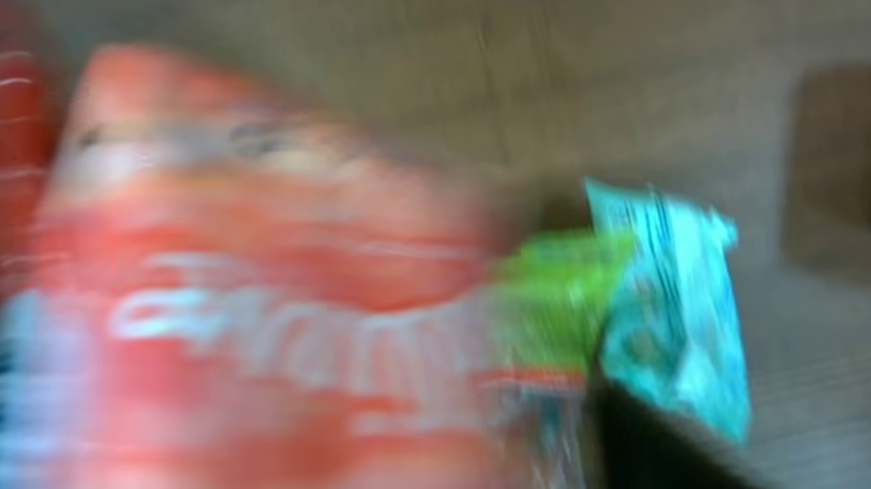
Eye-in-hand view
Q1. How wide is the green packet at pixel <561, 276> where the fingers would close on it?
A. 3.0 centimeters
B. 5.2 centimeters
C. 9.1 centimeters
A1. B

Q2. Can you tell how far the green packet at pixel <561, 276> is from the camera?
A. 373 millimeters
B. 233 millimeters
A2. B

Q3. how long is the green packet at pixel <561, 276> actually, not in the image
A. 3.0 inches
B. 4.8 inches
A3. A

